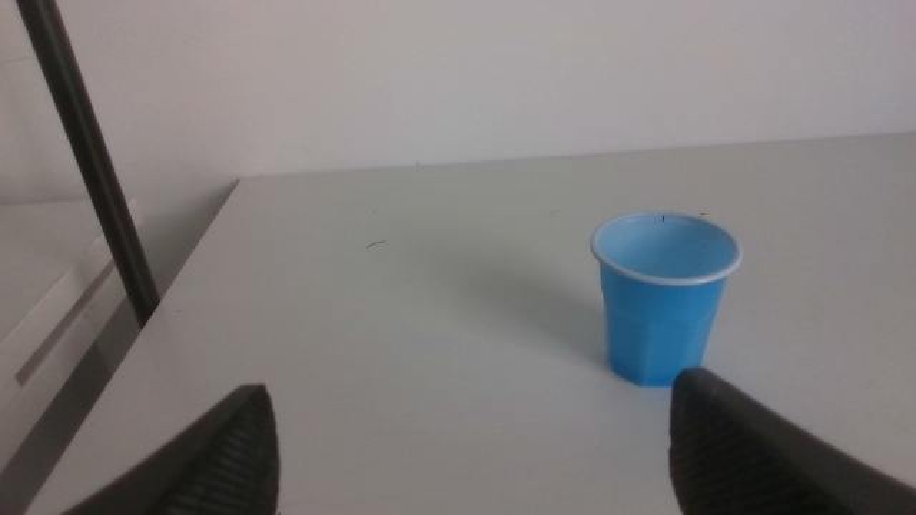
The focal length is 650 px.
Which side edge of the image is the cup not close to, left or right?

left

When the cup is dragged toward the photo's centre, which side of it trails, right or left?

right

